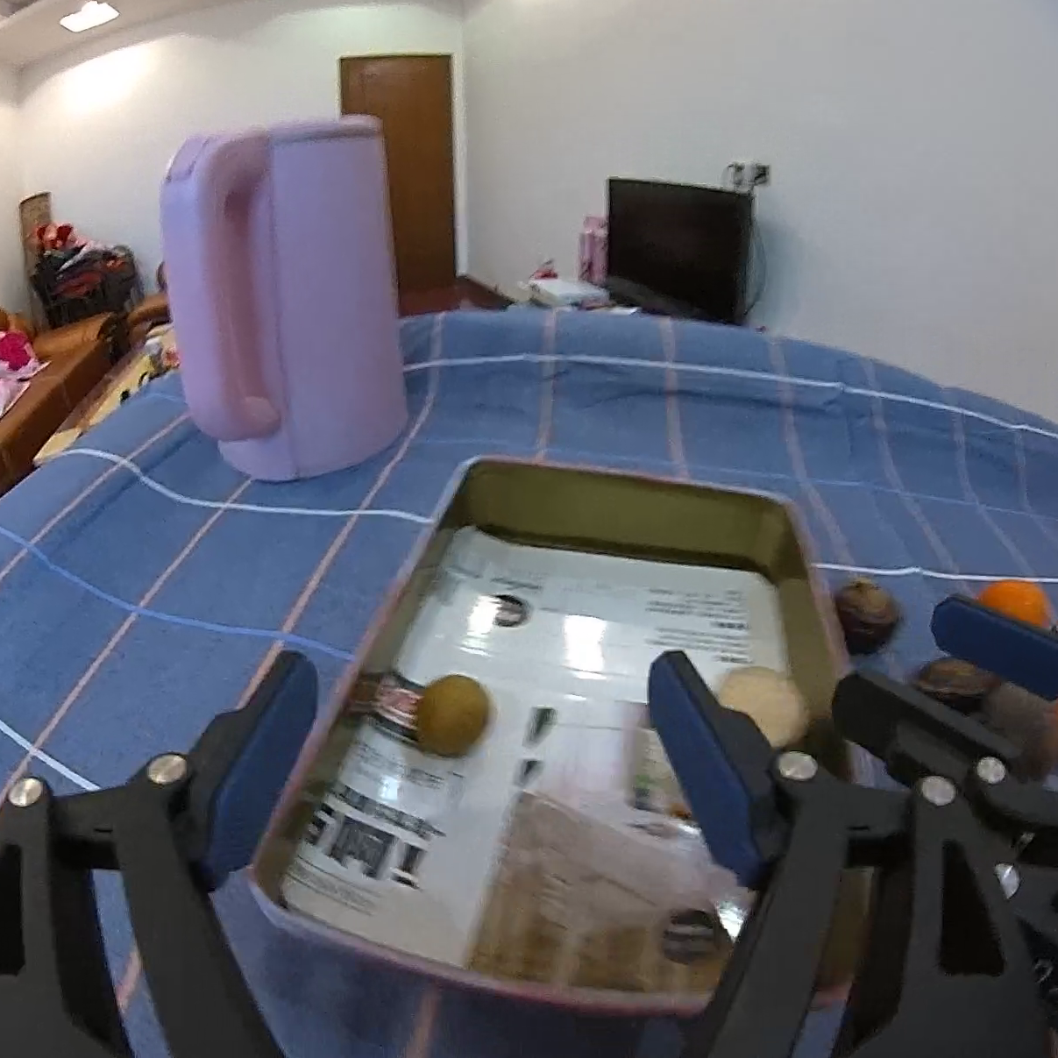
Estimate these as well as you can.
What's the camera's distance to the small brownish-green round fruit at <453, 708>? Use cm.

about 16.0 cm

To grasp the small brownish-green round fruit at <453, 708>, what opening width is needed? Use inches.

about 0.9 in

